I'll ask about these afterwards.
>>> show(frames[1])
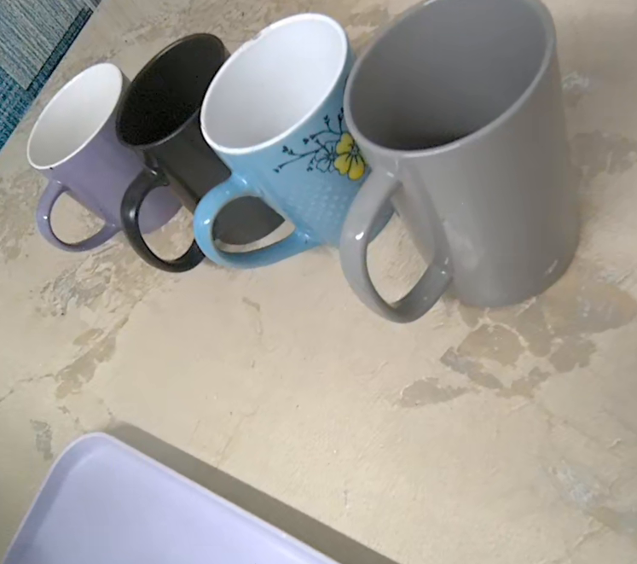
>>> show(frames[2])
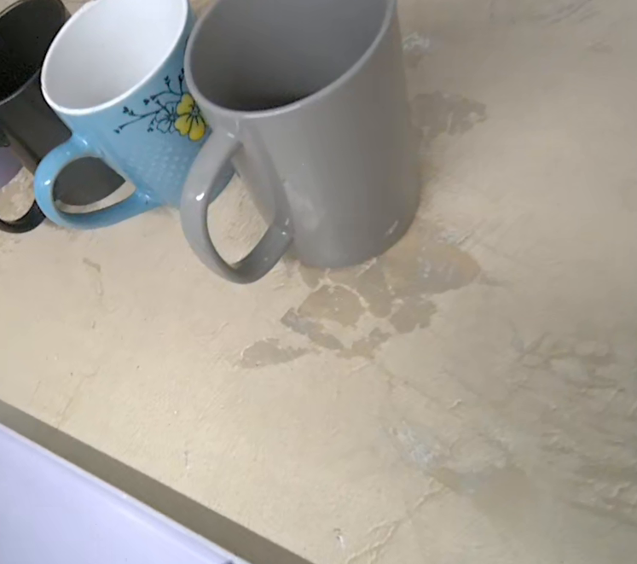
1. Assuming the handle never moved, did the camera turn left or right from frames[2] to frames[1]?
Left.
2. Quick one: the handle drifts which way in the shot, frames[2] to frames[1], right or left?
Right.
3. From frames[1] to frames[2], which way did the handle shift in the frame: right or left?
Left.
